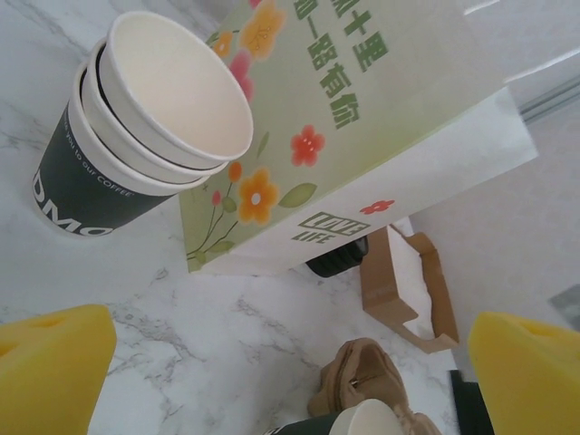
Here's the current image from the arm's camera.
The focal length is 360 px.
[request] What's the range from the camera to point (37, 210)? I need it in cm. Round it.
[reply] 24 cm
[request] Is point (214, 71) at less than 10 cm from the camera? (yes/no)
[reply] No
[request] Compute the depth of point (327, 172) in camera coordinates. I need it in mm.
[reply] 227 mm
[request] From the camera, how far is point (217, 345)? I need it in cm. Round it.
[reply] 30 cm
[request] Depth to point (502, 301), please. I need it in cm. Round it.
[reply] 74 cm
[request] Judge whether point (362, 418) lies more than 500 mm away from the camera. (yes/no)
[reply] No
